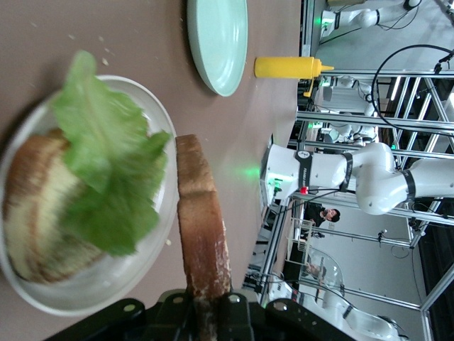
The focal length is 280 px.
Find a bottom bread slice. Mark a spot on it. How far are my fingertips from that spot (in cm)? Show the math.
Where the fingertips would meet: pixel (212, 277), depth ≈ 16.4 cm
Bottom bread slice: pixel (43, 207), depth ≈ 17.2 cm
Ahead = object depth - fingertip depth = 17.2 - 16.4 = 0.8 cm
Right of the fingertips ≈ -10.7 cm
Down from the fingertips ≈ -4.1 cm
Distance = √(ahead² + right² + down²) = √(0.8² + (-10.7)² + (-4.1)²) = 11.5 cm
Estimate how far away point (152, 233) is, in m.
0.325
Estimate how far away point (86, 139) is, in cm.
19.5
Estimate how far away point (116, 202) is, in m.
0.216
